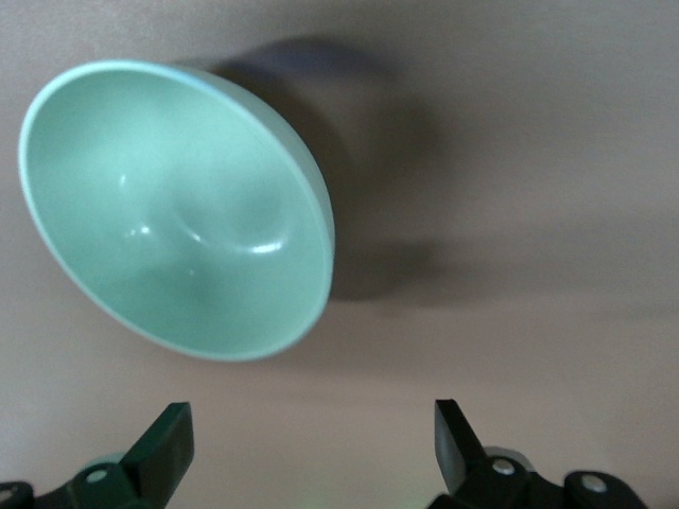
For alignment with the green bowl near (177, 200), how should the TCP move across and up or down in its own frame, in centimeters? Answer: Go 7.6cm left and 8.2cm up.
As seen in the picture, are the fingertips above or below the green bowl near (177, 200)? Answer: In the picture, the fingertips are below the green bowl near (177, 200).
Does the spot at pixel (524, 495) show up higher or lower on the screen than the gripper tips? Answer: The spot at pixel (524, 495) is lower in the image.
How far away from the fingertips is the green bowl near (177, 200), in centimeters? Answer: Something like 12.9cm.
